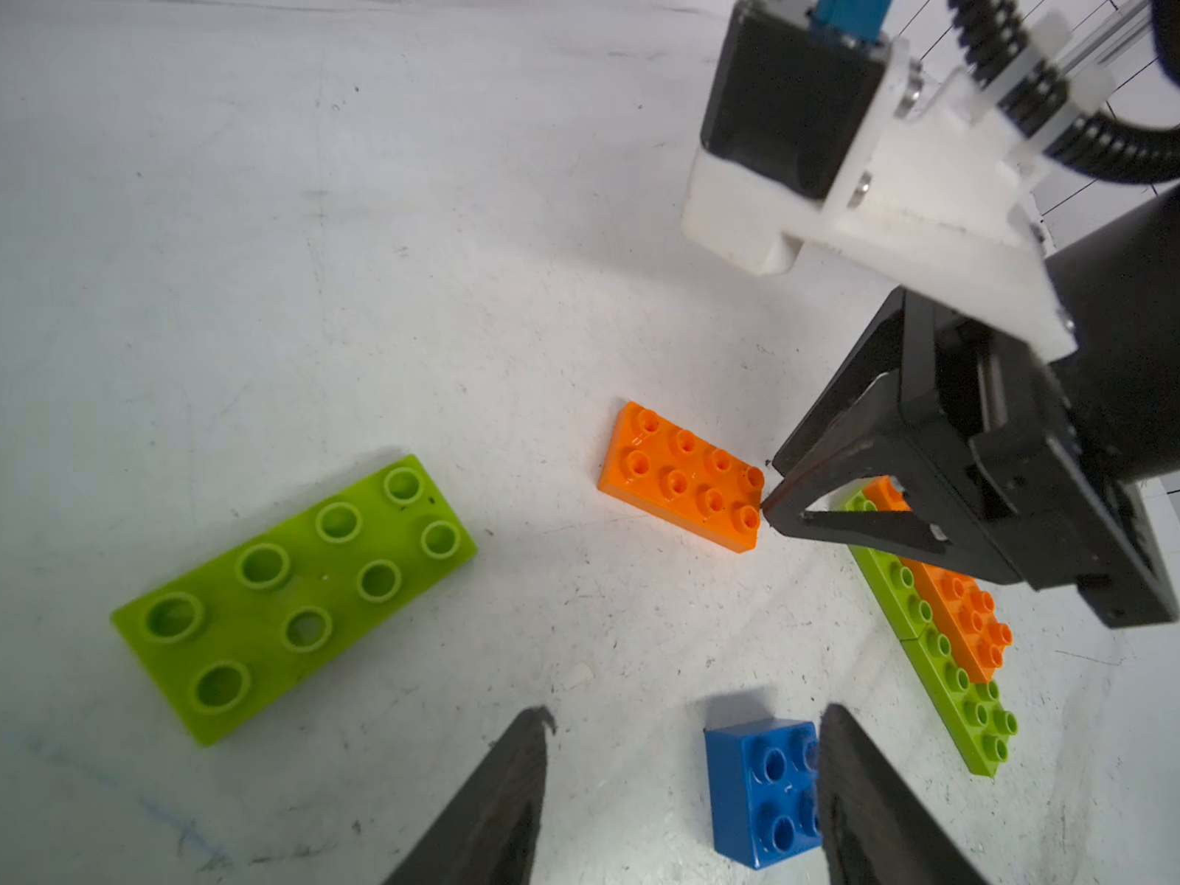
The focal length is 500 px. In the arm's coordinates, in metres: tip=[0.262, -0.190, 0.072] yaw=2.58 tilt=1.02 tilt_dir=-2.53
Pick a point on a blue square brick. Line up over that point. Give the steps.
Blue square brick: pixel (762, 789)
Going straight down, the gripper lands at: (546, 713)
Offset right in the image ≈ 0.060 m
Offset up in the image ≈ -0.019 m
Image right, in the arm's axes = (cos(yaw), sin(yaw)) = (cos(2.58), sin(2.58)) = (-0.846, 0.533)
Image up, in the arm's axes = (-sin(yaw), cos(yaw)) = (-0.533, -0.846)
Move = offset right * image right + offset up * image up = 0.060 * (-0.846, 0.533) + (-0.019) * (-0.533, -0.846) = (-0.041, 0.048) m
New position = tip + move = (0.262, -0.190) + (-0.041, 0.048) = (0.221, -0.142) m
Distance to move = sqrt((-0.041)^2 + 0.048^2) = 0.063 m
Lined up already (within 0.02 m)? 0.063 >= 0.02, so no
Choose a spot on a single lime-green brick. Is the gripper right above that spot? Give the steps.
Single lime-green brick: pixel (290, 599)
Going straight down, the gripper lands at: (546, 713)
Offset right in the image ≈ -0.066 m
Offset up in the image ≈ 0.022 m
Image right, in the arm's axes = (cos(yaw), sin(yaw)) = (cos(2.58), sin(2.58)) = (-0.846, 0.533)
Image up, in the arm's axes = (-sin(yaw), cos(yaw)) = (-0.533, -0.846)
Move = offset right * image right + offset up * image up = -0.066 * (-0.846, 0.533) + 0.022 * (-0.533, -0.846) = (0.044, -0.054) m
New position = tip + move = (0.262, -0.190) + (0.044, -0.054) = (0.306, -0.244) m
Distance to move = sqrt(0.044^2 + (-0.054)^2) = 0.070 m
Lined up (within 0.02 m)? 0.070 >= 0.02, so no
